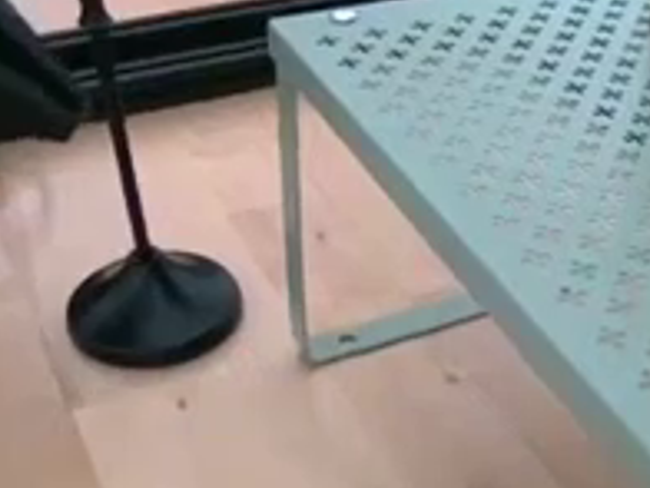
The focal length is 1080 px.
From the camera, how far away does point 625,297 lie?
0.760 feet

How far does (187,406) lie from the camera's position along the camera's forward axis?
41.0 centimetres

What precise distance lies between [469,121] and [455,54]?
4.2 cm

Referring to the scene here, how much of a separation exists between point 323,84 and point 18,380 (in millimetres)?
183

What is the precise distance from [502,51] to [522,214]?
0.307 ft

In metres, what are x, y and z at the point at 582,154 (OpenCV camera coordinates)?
(0.069, -0.024, 0.285)

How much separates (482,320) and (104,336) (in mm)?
148

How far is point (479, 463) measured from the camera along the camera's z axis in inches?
14.79

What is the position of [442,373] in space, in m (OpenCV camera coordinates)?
(0.047, 0.050, 0.417)

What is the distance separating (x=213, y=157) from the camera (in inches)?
22.01

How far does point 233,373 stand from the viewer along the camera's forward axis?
42.5 cm

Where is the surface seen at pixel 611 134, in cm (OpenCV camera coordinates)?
(7.9, -3.0, 29.3)

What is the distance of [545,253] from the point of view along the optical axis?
0.808 feet

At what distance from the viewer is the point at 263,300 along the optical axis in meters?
0.462

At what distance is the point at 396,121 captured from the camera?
30.1cm

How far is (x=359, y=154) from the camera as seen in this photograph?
0.997ft

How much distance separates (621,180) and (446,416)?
0.492 ft

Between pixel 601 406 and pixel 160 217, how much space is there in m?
0.338
